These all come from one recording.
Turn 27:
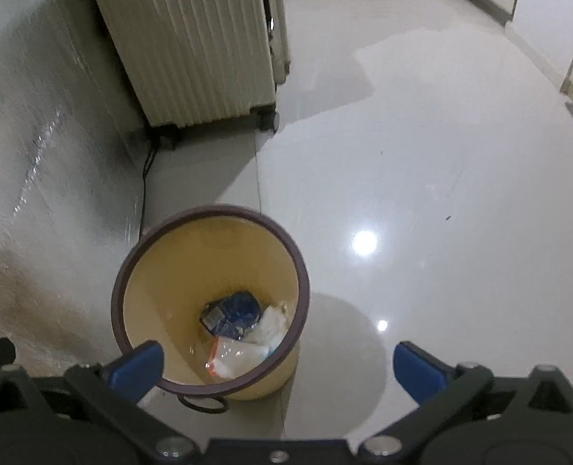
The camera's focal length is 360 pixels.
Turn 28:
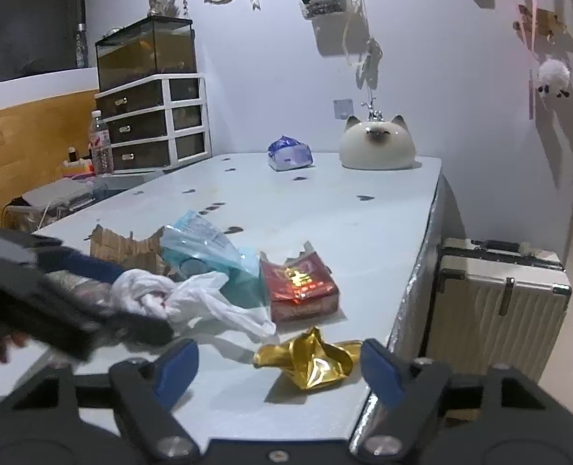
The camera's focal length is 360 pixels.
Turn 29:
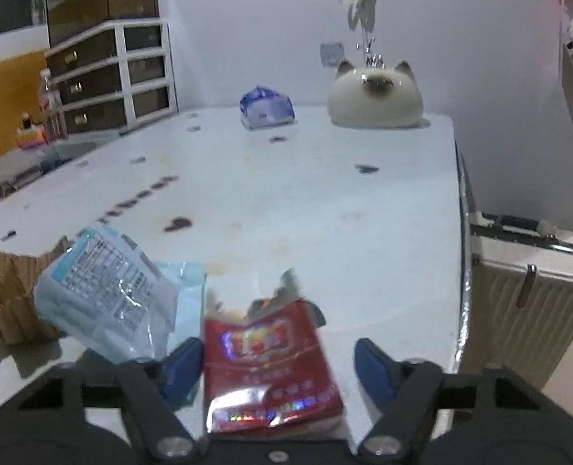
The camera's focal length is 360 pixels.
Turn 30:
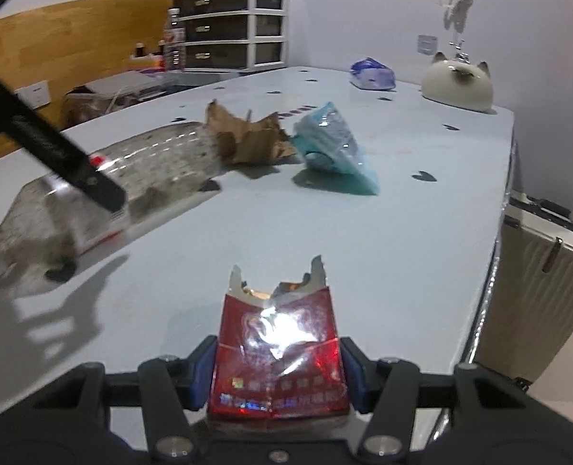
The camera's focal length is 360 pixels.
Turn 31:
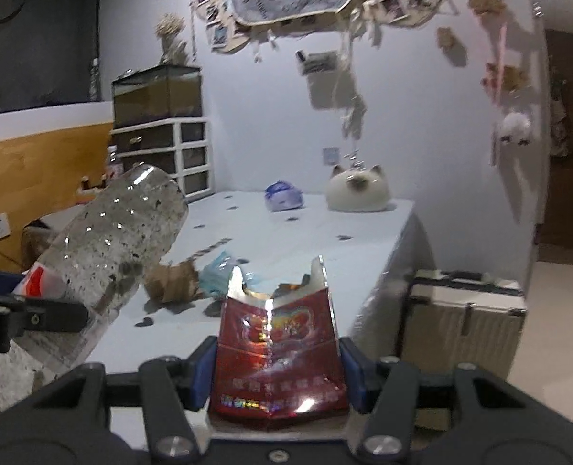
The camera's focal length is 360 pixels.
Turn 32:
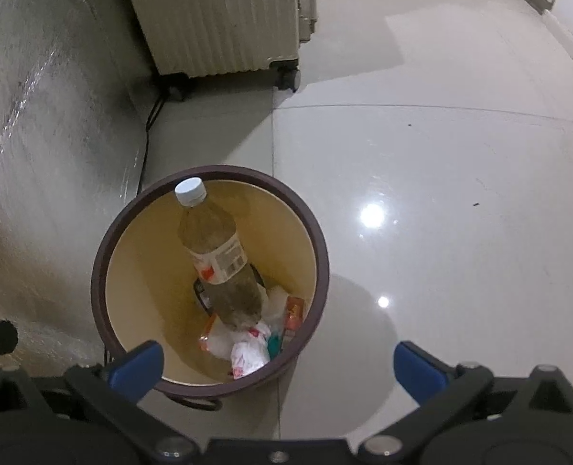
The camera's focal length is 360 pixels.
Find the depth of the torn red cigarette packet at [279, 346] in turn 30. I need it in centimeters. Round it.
approx. 13 centimetres
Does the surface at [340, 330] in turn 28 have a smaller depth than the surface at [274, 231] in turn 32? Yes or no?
yes
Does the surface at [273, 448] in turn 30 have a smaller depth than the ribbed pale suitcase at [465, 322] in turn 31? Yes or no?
yes
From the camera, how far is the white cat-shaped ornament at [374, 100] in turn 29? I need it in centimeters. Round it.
approx. 57 centimetres
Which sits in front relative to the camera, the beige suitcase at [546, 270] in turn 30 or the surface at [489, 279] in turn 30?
the surface at [489, 279] in turn 30
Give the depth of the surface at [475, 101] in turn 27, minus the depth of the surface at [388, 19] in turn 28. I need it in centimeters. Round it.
16 centimetres
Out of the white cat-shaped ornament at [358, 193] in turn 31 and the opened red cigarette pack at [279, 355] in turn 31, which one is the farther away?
the white cat-shaped ornament
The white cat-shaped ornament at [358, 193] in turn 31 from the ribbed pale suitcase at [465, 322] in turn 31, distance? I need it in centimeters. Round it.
approx. 45 centimetres
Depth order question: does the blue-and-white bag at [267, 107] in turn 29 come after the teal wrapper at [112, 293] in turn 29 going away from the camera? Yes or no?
yes
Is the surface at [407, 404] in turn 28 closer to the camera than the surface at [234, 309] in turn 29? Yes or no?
yes
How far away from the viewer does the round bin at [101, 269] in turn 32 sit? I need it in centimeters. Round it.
approx. 35 centimetres
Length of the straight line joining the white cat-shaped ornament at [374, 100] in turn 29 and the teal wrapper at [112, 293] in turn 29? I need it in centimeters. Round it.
approx. 54 centimetres
